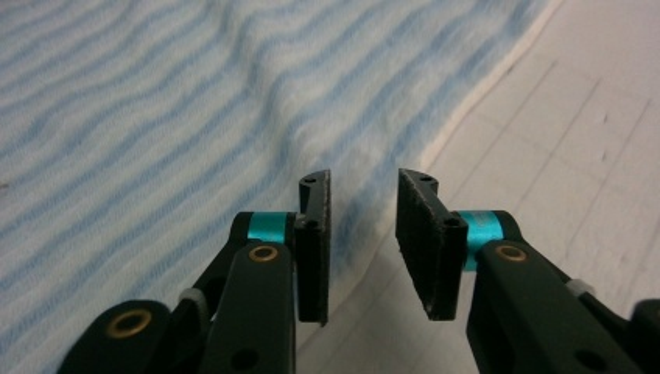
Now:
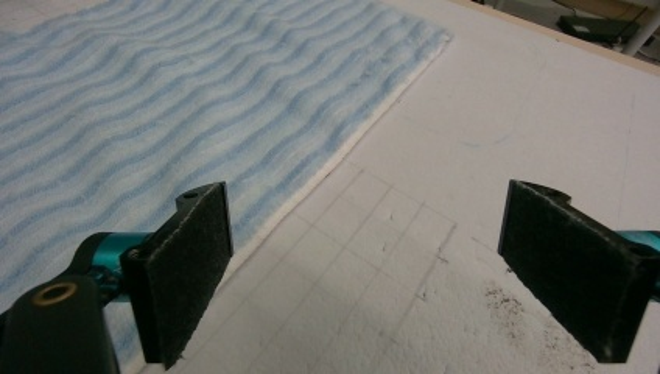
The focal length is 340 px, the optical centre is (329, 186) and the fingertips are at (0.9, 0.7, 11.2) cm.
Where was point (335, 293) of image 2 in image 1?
[552, 208]
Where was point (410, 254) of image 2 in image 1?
[643, 165]
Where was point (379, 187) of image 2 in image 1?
[582, 82]
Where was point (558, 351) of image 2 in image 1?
out of view
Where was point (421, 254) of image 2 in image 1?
[659, 165]
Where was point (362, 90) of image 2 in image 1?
out of view
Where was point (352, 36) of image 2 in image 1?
out of view
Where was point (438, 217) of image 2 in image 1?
out of view
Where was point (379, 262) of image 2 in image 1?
[602, 173]
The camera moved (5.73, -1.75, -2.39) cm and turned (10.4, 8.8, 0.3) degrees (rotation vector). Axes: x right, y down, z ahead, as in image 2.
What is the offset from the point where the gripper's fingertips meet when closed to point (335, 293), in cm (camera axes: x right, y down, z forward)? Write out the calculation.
Same point in image 1: (552, 208)
Lens distortion: small
Corrected for the turn = (552, 208) rotated by (-10.4, -8.8, -0.3) degrees = (489, 266)
Disparity in x = 489 - 335 = 154 px
Pixels from centre = 489 - 329 = 160 px
Depth = (focal length * move right - pixels from centre * move ahead) / disparity = (340 * 5.73 - 160 * (-2.39)) / 154 = (1948.2 - (-382.4)) / 154 = 2330.6 / 154 = 15.1 cm
Right of the camera = (x - centre x) * depth / focal length = (335 - 329) * 15.1 / 340 = 0.3 cm
Down from the camera = (y - centre y) * depth / focal length = (293 - 186) * 15.1 / 340 = 4.8 cm
From the fingertips = (right, down, depth) - fingertips = (0.3, 4.8, 15.1) - (0.9, 0.7, 11.2) = (-0.6, 4.1, 3.9) cm
Between the fingers? no
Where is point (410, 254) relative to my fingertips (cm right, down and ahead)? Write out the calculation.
Same point in image 1: (643, 165)
Lens distortion: small
Corrected for the turn = (643, 165) rotated by (-10.4, -8.8, -0.3) degrees = (559, 225)
Disparity in x = 559 - 410 = 149 px
Pixels from centre = 559 - 329 = 230 px
Depth = (focal length * move right - pixels from centre * move ahead) / disparity = (340 * 5.73 - 230 * (-2.39)) / 149 = (1948.2 - (-549.7)) / 149 = 2497.9 / 149 = 16.8 cm
Right of the camera = (x - centre x) * depth / focal length = (410 - 329) * 16.8 / 340 = 4.0 cm
Down from the camera = (y - centre y) * depth / focal length = (254 - 186) * 16.8 / 340 = 3.4 cm
From the fingertips = (right, down, depth) - fingertips = (4.0, 3.4, 16.8) - (0.9, 0.7, 11.2) = (3.1, 2.7, 5.6) cm
Between the fingers? no
